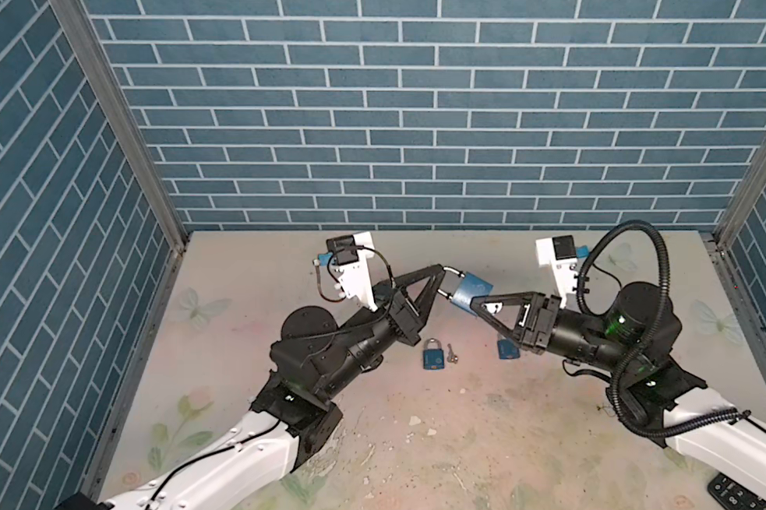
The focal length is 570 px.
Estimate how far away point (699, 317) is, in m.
1.11
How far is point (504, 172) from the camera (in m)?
1.14
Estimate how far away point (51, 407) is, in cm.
85.8
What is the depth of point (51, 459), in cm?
85.8
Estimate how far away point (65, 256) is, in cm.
88.7
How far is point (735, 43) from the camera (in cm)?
94.3
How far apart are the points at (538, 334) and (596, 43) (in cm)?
56.5
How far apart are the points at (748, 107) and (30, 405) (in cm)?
126.4
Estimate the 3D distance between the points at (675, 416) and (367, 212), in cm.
80.2
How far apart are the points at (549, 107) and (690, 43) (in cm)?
24.3
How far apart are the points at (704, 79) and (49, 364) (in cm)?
114.8
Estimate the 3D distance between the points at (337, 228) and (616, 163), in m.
0.59
